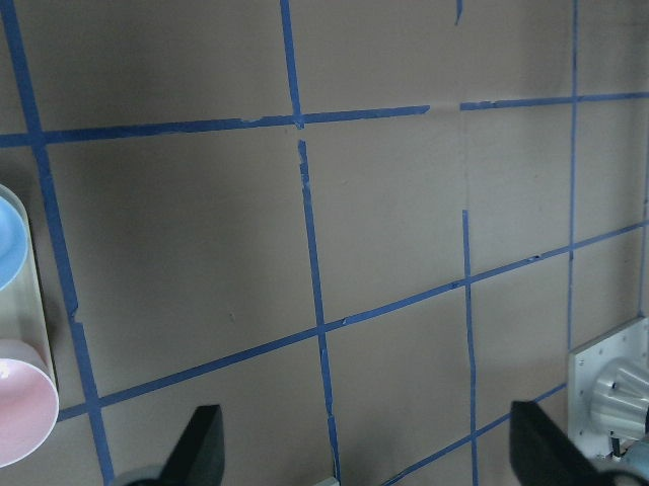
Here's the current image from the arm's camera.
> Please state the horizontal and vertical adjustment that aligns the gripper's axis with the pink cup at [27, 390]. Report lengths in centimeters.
It's 25.5 centimeters left and 8.4 centimeters down in the gripper's frame.
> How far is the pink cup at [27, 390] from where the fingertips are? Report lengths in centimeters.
That's about 33.9 centimeters.
